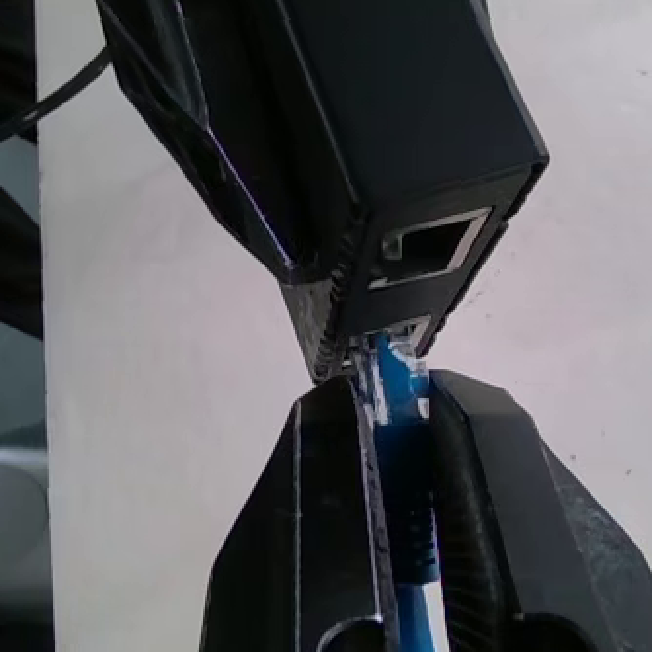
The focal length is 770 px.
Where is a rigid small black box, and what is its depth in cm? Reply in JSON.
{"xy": [356, 90], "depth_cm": 6.9}
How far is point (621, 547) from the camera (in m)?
0.07
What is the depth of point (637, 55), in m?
0.24
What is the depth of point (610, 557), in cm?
6.5
